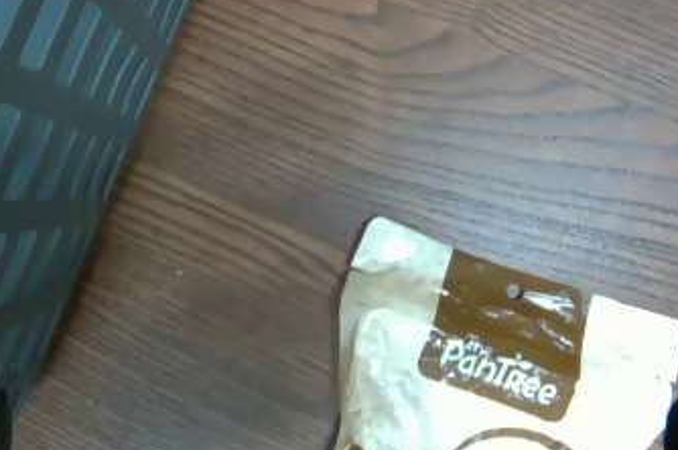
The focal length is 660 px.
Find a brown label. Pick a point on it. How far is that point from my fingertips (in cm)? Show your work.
Where the fingertips would meet: at (308, 411), depth ≈ 9.5 cm
Brown label: at (504, 347), depth ≈ 30.2 cm
Forward = object depth - fingertip depth = 30.2 - 9.5 = 20.7 cm
Right of the fingertips ≈ 8.8 cm
Down from the fingertips ≈ 4.4 cm
Straight-line distance = √(forward² + right² + down²) = √(20.7² + 8.8² + 4.4²) = 22.9 cm
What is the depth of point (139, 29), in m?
0.257
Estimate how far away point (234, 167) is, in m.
0.330
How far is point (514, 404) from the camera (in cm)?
30.0
